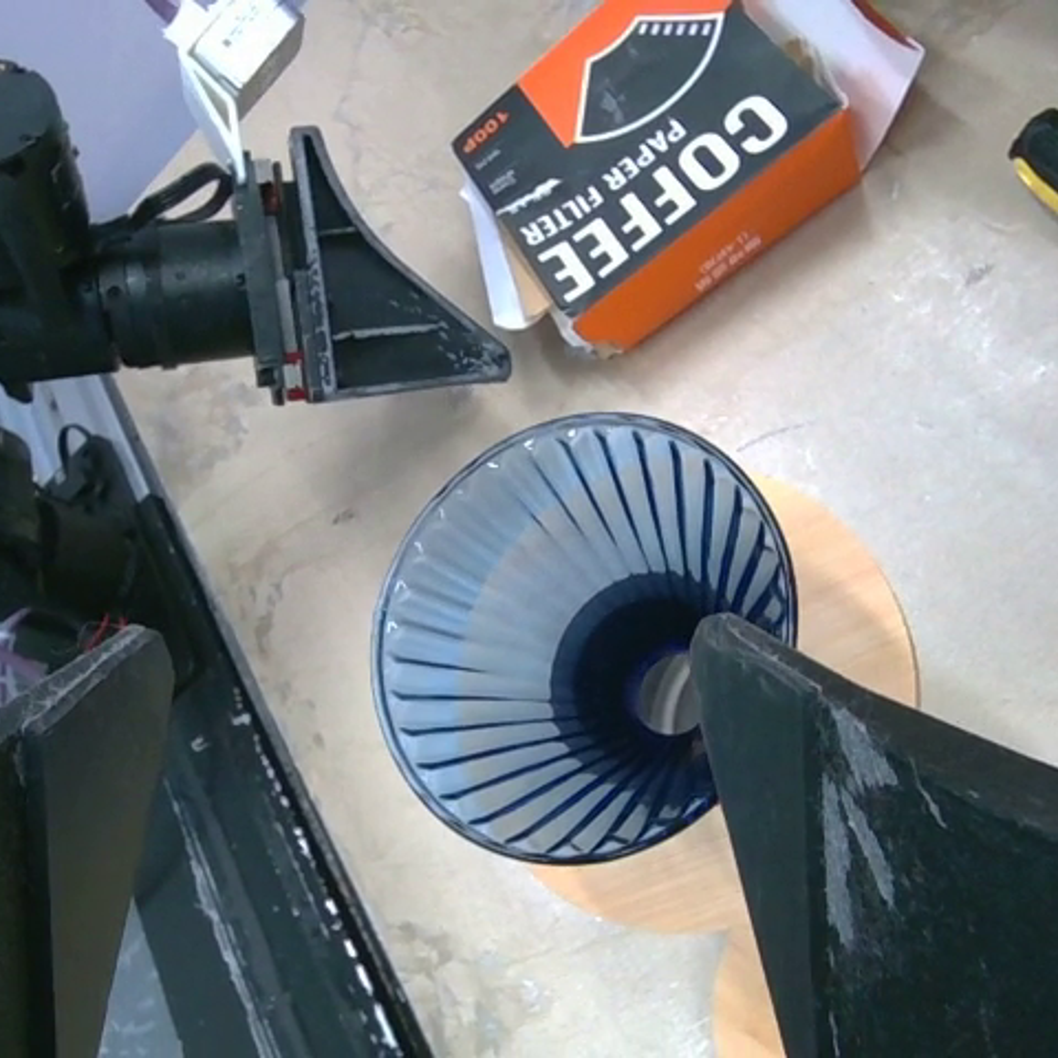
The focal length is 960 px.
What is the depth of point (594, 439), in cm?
21.6
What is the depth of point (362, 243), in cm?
36.6
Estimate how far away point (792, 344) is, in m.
0.40
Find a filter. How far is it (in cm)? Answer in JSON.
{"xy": [594, 538], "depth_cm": 23.9}
